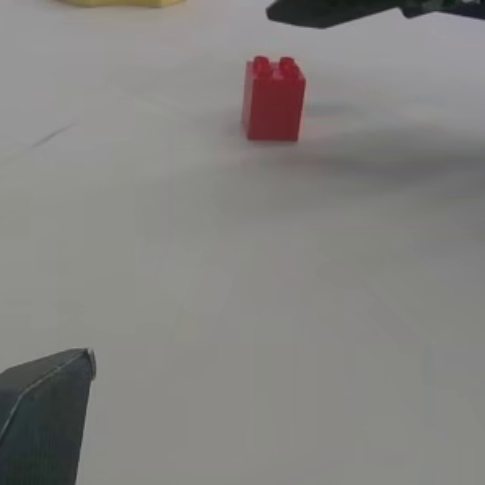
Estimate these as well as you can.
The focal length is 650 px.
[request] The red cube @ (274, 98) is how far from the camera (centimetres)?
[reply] Its depth is about 35.9 cm.
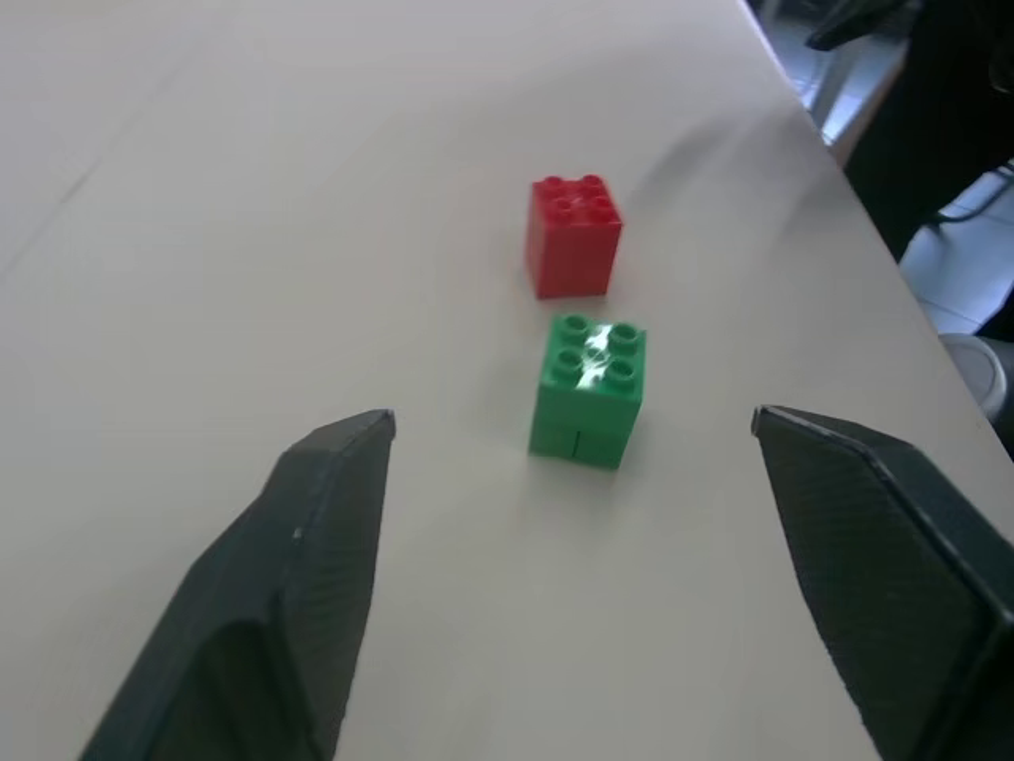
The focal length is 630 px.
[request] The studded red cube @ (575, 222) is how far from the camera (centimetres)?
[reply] Its depth is about 22.8 cm.
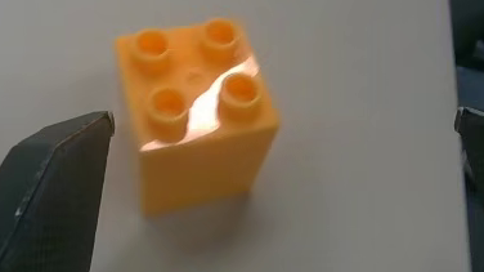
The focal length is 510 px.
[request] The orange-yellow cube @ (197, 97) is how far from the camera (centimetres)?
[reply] Its depth is about 10.3 cm.
